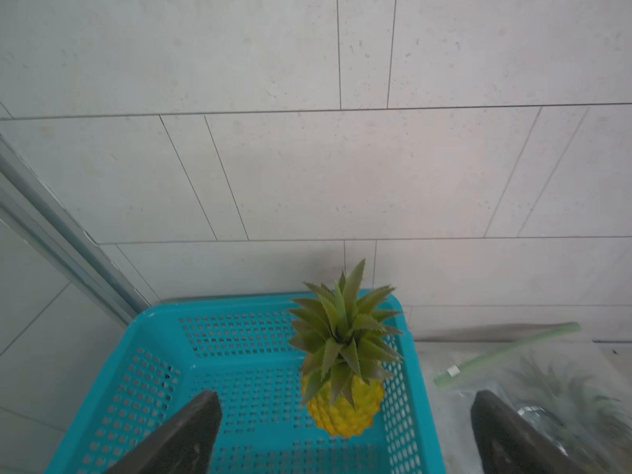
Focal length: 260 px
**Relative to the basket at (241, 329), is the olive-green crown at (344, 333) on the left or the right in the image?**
right

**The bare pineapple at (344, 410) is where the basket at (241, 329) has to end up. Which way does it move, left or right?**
right

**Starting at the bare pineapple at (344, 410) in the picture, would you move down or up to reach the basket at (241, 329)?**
up

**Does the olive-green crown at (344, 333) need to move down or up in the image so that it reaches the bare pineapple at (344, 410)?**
down

